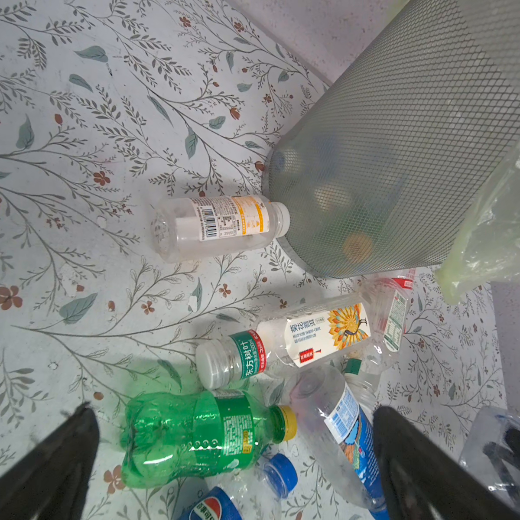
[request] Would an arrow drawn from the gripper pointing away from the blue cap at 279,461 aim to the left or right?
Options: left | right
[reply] left
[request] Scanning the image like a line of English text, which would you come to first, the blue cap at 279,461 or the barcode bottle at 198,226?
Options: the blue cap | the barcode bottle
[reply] the barcode bottle
